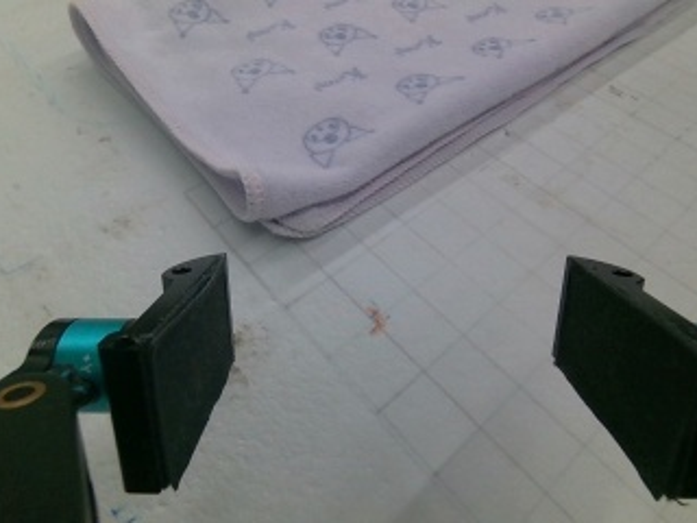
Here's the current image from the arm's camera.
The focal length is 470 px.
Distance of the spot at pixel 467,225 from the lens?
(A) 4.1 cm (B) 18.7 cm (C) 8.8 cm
B
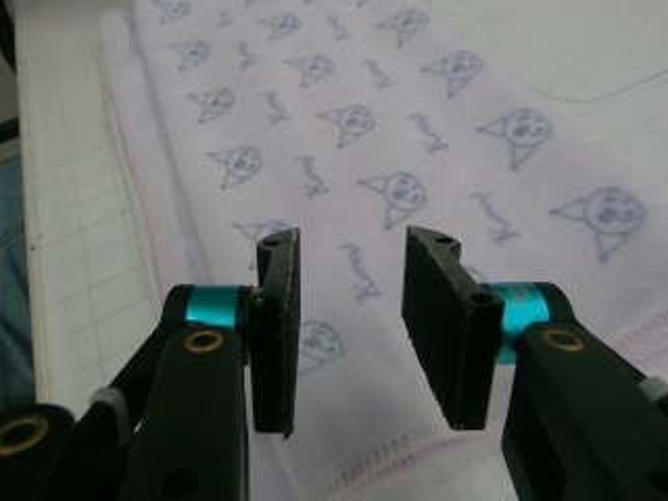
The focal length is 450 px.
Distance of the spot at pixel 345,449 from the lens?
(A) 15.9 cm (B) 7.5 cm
A
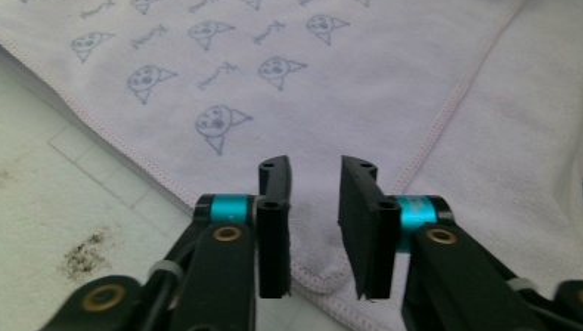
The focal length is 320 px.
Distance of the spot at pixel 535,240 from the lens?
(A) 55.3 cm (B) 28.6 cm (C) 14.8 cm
C
